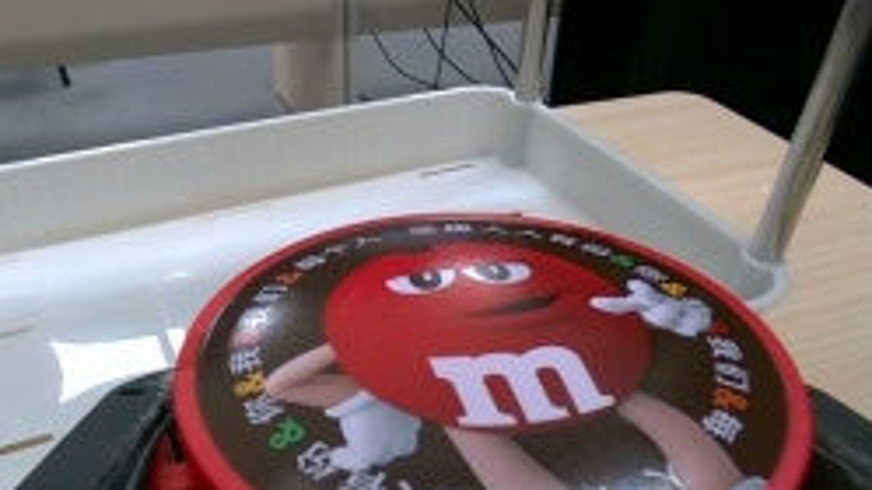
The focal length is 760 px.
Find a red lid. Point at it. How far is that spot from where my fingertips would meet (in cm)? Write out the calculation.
Where the fingertips would meet: pixel (460, 411), depth ≈ 11.4 cm
Red lid: pixel (492, 407), depth ≈ 7.4 cm
Forward = object depth − fingertip depth = 7.4 − 11.4 = -4.0 cm
Right of the fingertips ≈ 0.0 cm
Down from the fingertips ≈ -0.3 cm
Distance = √(forward² + right² + down²) = √((-4.0)² + 0.0² + (-0.3)²) = 4.0 cm
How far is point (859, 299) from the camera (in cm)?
39.1
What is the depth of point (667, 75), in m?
1.328
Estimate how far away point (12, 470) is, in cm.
23.9
